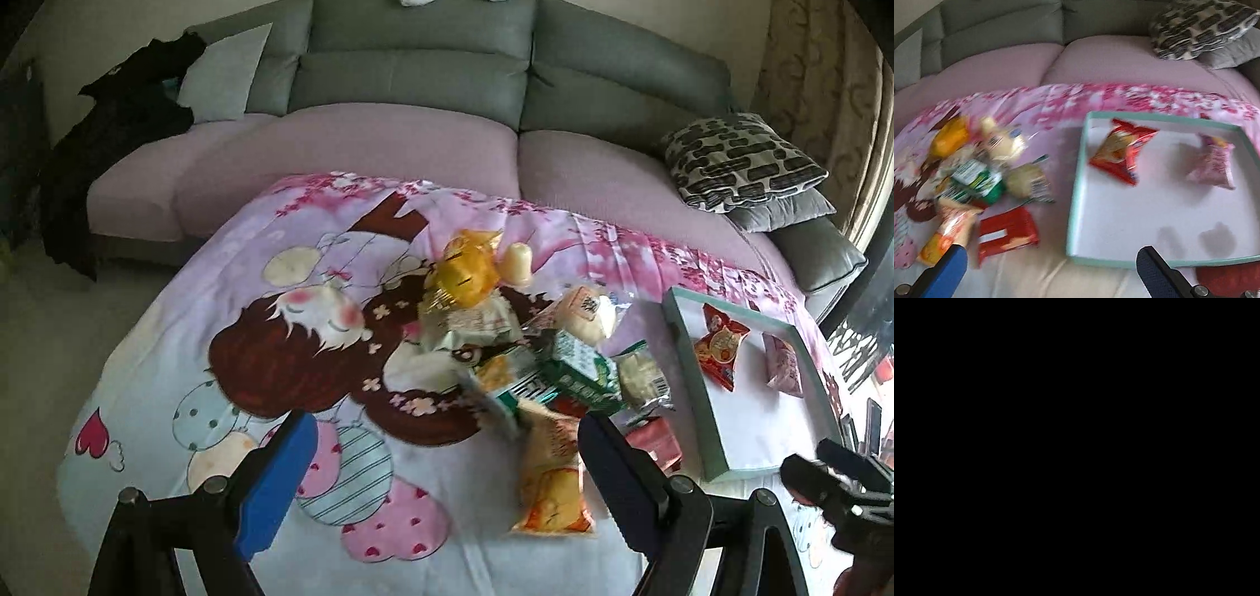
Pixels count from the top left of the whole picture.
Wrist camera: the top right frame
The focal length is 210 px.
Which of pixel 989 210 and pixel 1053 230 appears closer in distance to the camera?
pixel 1053 230

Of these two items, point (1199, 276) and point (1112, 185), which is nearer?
point (1199, 276)

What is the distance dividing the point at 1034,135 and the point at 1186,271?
11.88 inches

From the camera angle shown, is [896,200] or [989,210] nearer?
[989,210]

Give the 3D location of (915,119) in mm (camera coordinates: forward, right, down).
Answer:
(488, -490, -118)

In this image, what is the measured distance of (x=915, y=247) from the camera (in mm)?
202

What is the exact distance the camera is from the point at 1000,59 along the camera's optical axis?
78.3 centimetres

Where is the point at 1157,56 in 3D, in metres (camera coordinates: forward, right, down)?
(0.560, 0.254, -0.296)

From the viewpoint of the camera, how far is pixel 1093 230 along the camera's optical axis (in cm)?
21.4

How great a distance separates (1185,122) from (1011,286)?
34.6cm

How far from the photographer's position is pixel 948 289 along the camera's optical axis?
0.06 meters

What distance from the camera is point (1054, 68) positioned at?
611 mm

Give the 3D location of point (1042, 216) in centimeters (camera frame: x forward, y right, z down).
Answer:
(23.4, -4.1, 8.0)

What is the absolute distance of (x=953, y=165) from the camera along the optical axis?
297 millimetres

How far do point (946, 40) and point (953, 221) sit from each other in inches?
51.39

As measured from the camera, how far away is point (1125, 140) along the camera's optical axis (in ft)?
0.81

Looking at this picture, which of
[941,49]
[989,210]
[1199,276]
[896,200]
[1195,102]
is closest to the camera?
[1199,276]

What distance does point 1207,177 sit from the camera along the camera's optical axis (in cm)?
22.0

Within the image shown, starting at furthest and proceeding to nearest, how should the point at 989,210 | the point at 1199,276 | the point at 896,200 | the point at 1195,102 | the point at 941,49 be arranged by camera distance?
the point at 941,49, the point at 1195,102, the point at 896,200, the point at 989,210, the point at 1199,276

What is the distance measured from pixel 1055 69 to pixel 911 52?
112.9 centimetres

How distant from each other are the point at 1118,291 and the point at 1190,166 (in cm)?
20.0

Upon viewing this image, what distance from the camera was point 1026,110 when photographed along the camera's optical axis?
408 mm

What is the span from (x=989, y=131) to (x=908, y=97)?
79.8cm
